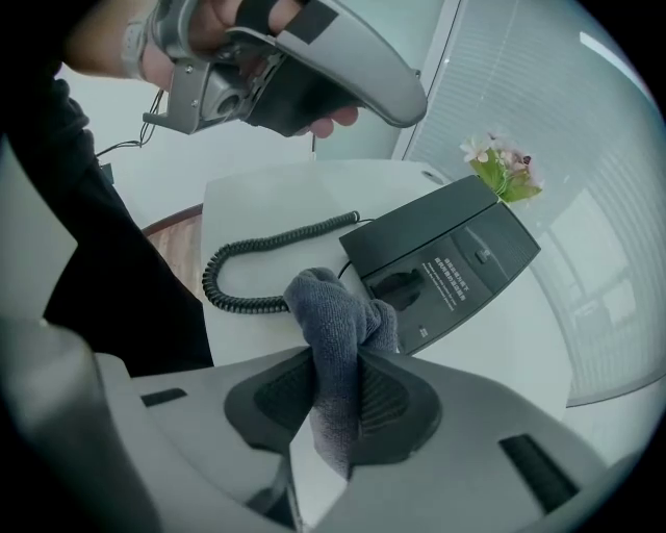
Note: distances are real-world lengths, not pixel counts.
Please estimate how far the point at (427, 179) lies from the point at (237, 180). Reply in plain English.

Straight-line distance, the point at (427, 179) to the point at (237, 180): 42.6 cm.

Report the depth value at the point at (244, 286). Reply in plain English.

The point at (244, 286) is at a depth of 13.3 cm.

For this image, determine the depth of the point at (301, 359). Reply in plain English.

In this image, the depth of the point at (301, 359) is roughly 8.1 cm.

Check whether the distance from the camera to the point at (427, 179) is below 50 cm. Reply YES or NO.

YES

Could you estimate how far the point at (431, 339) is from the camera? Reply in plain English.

The point at (431, 339) appears at a camera distance of 10.3 cm.

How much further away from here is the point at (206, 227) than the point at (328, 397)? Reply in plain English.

The extra depth of the point at (206, 227) over the point at (328, 397) is 8.7 cm.

